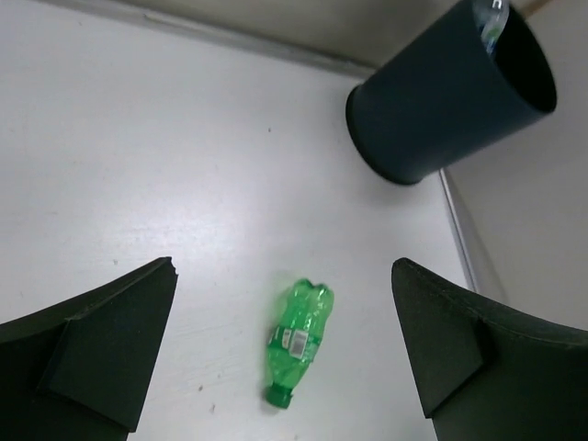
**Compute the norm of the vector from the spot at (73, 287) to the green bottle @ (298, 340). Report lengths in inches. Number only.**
10.1

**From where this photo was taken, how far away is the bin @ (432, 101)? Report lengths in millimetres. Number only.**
543

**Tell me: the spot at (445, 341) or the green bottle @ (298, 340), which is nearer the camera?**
spot at (445, 341)

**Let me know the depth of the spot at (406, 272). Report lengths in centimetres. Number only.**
13.1

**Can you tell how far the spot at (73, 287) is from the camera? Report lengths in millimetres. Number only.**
373

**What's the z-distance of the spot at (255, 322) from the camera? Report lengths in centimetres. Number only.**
46.9

